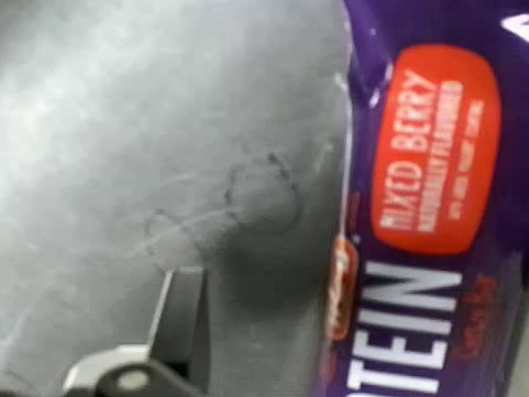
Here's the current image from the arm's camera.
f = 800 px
The camera is staying still. Which way should the red label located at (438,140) move so it's centred from side to side in the photo?
Answer:
left
Does the red label exceed the width that fits between gripper fingers opened to 0.8 cm? True or false?
Answer:
true
